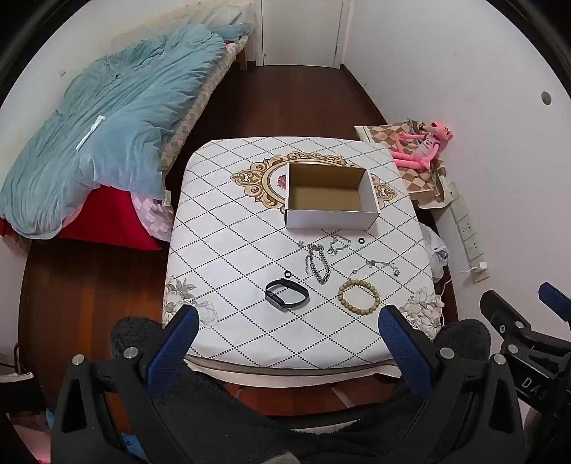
Q: Which is at a greater distance from the camera, the point at (170,346) or the small table @ (232,249)? Reply in plain English.
A: The small table @ (232,249).
Q: Please verify whether the lens is less than 500 millimetres from the pink plush toy @ (421,146). Write 1 for yes and 0 for no.
A: 0
Q: Which of the two, the point at (362,97) or the empty white cardboard box @ (368,186), is further from the camera? Reply in plain English.
A: The point at (362,97) is the more distant one.
Q: In this picture, how far from the camera is the point at (127,171)? Roughly is fine. Reply in plain English.
A: Roughly 412 millimetres.
